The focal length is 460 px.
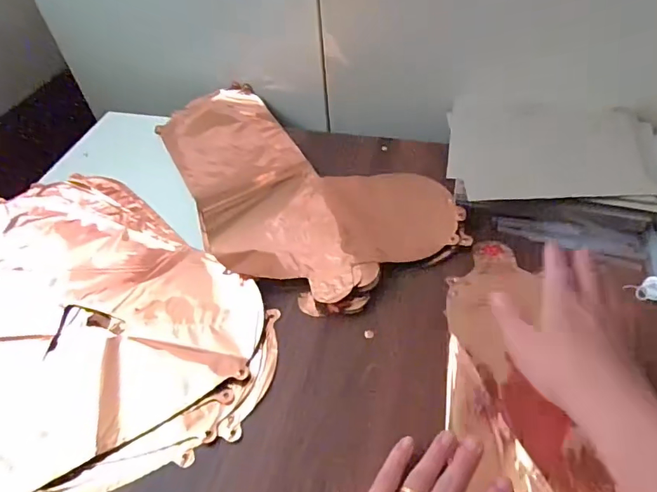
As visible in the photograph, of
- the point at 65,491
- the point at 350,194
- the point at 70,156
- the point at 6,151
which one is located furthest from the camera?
the point at 6,151

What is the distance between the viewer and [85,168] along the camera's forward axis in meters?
0.628

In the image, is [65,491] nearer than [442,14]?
Yes

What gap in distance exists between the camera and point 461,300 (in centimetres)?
43.7

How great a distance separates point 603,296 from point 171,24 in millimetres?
779

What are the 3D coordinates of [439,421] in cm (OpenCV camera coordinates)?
(8.8, 14.0, 36.3)

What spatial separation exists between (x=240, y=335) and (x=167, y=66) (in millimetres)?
601

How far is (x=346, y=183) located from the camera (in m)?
0.535

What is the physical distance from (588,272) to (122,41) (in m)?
0.782

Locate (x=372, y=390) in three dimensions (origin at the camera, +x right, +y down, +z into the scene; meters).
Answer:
(0.037, 0.123, 0.387)

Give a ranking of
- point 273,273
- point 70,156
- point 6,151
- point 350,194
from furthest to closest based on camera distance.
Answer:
point 6,151
point 70,156
point 350,194
point 273,273

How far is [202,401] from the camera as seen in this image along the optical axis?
383 millimetres

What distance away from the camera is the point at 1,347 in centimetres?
42.4

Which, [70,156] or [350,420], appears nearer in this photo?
[350,420]

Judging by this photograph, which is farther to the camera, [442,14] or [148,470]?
[442,14]

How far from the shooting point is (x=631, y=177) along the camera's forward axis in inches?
19.06

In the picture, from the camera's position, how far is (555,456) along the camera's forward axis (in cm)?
33.7

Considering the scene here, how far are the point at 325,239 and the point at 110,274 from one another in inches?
9.18

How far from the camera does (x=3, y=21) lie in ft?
2.826

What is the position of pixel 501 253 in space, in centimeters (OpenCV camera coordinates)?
(17.9, 0.8, 47.2)

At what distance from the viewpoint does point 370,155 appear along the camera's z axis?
600 mm

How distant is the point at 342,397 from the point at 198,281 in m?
0.186

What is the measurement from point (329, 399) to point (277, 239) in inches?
7.05
